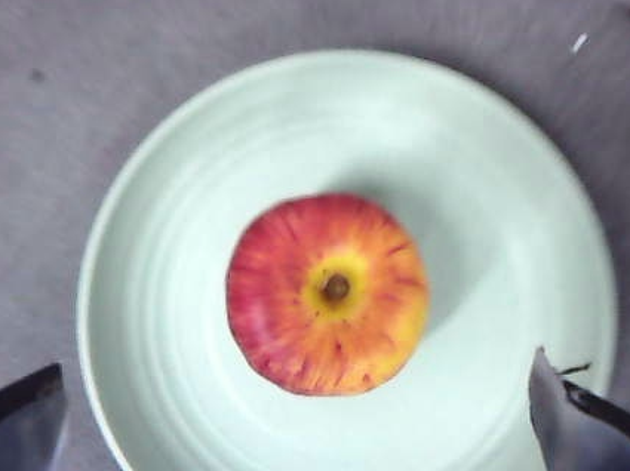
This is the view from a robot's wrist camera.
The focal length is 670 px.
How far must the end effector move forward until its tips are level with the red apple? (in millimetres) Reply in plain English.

Projected onto the approach axis, the distance from the fingertips to the red apple comes to 74 millimeters.

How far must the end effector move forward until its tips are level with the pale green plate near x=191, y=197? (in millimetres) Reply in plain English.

Projected onto the approach axis, the distance from the fingertips to the pale green plate comes to 145 millimeters.

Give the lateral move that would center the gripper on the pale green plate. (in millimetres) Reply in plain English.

Relative to the jaws, the side-to-side position of the pale green plate is 45 millimeters left.

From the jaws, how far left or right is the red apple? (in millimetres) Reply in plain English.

Measured sideways from the fingers, the position of the red apple is 7 millimeters right.

